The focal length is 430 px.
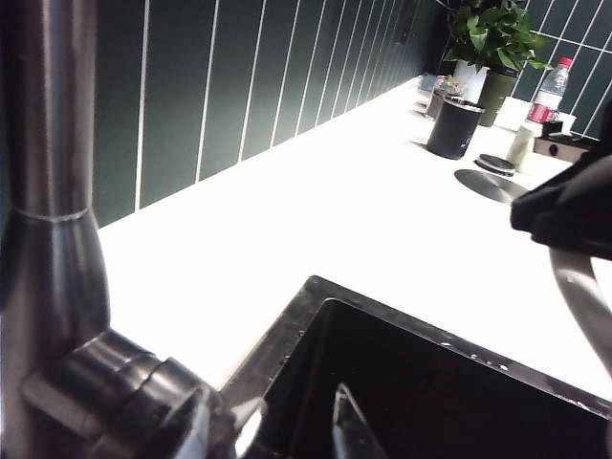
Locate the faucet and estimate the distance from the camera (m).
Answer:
(52, 229), 0.144 m

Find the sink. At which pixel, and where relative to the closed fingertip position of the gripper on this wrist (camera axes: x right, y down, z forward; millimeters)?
(429, 382), offset (109, 94, 282)

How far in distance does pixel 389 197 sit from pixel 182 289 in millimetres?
364

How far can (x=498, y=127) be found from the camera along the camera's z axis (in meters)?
1.328

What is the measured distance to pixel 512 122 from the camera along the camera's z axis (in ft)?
4.674

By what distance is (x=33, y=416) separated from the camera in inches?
6.85

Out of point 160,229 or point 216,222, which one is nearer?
point 160,229

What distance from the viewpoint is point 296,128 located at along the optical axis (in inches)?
23.01

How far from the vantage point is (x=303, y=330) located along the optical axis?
13.24 inches

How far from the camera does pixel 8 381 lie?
6.67 inches

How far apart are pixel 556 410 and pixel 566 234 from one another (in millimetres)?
264

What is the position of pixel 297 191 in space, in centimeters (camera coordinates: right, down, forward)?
(-2.1, -5.1, 56.5)

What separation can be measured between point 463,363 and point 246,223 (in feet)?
0.820

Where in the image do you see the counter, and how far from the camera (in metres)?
(316, 219), 0.512 metres

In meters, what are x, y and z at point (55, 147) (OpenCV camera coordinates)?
(-0.078, -0.025, 0.132)

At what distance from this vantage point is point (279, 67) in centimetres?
46.6

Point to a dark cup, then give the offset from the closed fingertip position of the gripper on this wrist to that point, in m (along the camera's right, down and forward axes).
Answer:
[453, 126], offset (0.278, -0.238, 0.745)

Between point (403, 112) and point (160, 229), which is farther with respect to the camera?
point (403, 112)

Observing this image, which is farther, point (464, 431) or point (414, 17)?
point (414, 17)

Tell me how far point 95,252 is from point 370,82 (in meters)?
0.827

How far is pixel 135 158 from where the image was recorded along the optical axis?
11.87 inches
